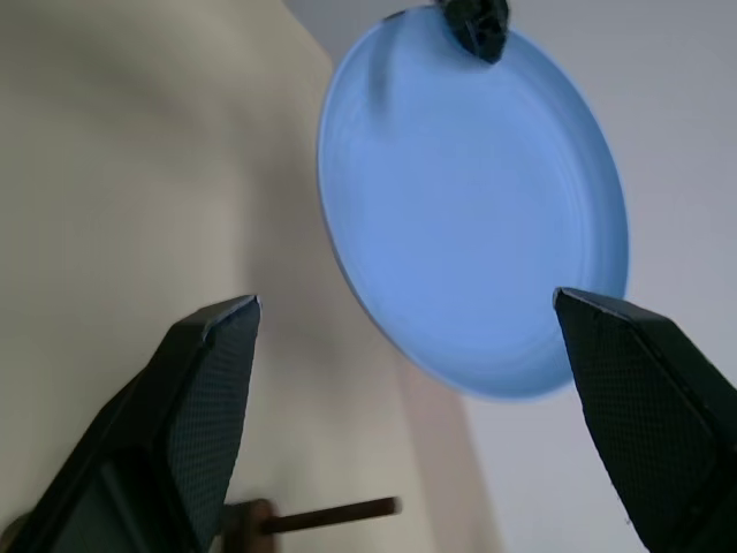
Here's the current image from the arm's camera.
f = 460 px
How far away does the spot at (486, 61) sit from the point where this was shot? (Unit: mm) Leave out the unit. 251
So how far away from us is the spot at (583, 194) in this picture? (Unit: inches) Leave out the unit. 10.6
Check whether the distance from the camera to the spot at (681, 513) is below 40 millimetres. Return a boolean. False
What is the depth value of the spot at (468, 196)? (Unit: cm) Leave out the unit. 22.4
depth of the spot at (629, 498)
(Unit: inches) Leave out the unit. 3.0
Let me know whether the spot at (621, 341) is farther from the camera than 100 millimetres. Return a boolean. False
